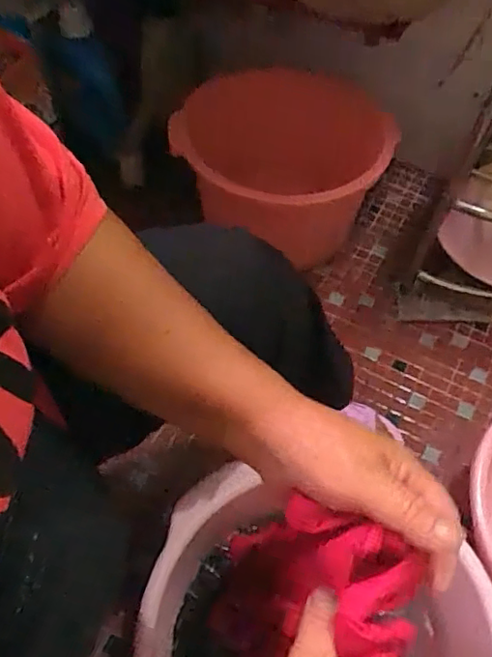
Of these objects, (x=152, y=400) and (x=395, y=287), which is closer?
(x=152, y=400)

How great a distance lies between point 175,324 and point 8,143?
137mm

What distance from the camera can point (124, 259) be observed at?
14.33 inches

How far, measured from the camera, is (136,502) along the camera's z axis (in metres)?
0.831

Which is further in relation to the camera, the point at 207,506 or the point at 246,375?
the point at 207,506

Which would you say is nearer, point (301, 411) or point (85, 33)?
point (301, 411)

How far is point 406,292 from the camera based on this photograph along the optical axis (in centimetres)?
104.1

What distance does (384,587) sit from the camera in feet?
1.016

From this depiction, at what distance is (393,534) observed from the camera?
1.036ft

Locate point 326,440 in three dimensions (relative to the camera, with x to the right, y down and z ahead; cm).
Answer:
(4.6, 6.4, 33.0)

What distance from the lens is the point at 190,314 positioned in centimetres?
36.3

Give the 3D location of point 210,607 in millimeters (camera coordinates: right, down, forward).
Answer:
(-42, 327, 676)

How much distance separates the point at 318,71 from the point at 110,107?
388 mm

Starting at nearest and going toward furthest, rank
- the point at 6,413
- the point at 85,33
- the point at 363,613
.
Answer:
the point at 6,413
the point at 363,613
the point at 85,33

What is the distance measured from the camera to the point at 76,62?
1020 millimetres

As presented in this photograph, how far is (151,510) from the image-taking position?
828 mm

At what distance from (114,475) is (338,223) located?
62.2 cm

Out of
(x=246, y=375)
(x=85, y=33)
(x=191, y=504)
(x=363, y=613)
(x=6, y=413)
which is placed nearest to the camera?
(x=6, y=413)

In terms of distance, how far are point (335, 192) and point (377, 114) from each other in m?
0.254

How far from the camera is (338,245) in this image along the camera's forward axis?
43.24 inches

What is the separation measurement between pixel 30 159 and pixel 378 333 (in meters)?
0.788

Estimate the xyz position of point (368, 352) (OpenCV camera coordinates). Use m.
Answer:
(0.207, 0.040, 0.966)

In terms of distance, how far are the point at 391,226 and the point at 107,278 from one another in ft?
2.820
